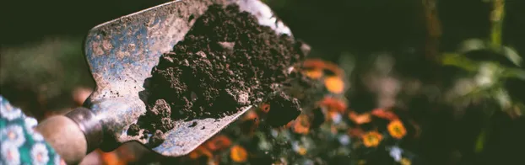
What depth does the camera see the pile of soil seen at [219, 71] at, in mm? 517 millimetres.
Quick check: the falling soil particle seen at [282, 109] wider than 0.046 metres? No.
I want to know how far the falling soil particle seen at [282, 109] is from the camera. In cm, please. 49.9 centimetres.
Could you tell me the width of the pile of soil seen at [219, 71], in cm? 8.4 centimetres.
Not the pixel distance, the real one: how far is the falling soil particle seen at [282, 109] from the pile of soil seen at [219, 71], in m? 0.063 metres.
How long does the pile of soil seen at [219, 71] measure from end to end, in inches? 6.2 inches.
